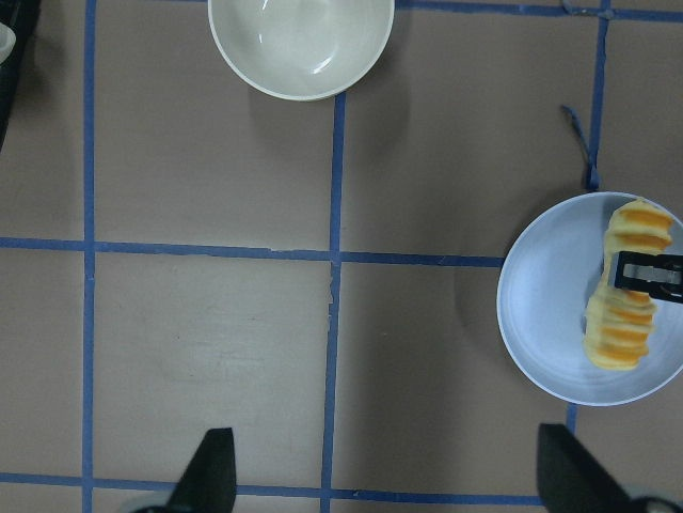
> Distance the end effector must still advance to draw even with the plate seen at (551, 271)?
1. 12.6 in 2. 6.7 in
1
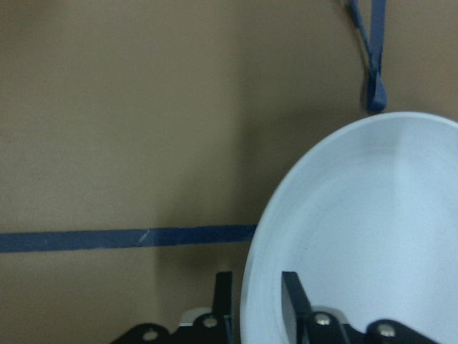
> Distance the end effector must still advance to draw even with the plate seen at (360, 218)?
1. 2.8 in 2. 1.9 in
2
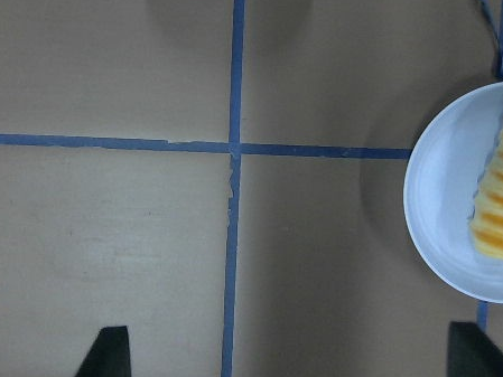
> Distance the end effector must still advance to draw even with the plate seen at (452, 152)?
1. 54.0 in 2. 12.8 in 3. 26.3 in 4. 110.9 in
2
